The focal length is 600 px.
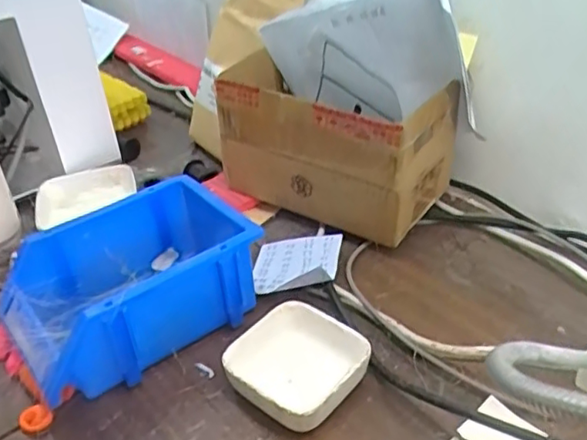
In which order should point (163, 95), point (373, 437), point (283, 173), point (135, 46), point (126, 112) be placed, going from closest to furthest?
1. point (373, 437)
2. point (283, 173)
3. point (126, 112)
4. point (163, 95)
5. point (135, 46)

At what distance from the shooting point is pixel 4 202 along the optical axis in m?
0.548

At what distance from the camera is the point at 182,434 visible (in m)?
0.406

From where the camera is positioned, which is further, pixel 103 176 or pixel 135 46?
pixel 135 46

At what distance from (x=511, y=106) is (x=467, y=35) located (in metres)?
0.086

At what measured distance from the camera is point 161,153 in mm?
819

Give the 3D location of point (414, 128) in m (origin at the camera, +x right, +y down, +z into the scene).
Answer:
(0.098, -0.074, 0.489)

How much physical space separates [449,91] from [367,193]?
0.115m

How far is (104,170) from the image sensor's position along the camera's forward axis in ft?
2.170

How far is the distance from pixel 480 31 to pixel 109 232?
35.4 cm

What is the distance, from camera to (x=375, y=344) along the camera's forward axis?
0.465 meters

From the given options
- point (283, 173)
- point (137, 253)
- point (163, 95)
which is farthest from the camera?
point (163, 95)

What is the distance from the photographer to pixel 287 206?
0.590 metres

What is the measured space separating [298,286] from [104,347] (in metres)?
0.170

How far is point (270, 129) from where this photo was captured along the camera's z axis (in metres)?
0.552

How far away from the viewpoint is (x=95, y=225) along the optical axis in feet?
1.584

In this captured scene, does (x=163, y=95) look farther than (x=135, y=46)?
No

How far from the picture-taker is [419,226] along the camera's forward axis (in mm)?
574

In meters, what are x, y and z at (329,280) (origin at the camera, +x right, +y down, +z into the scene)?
(0.030, 0.051, 0.512)

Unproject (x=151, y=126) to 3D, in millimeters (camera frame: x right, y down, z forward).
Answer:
(-192, -126, 816)

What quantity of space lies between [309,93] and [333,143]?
5.32 inches

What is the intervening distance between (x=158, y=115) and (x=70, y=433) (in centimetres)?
50.9

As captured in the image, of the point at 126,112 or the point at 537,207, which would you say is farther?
the point at 126,112
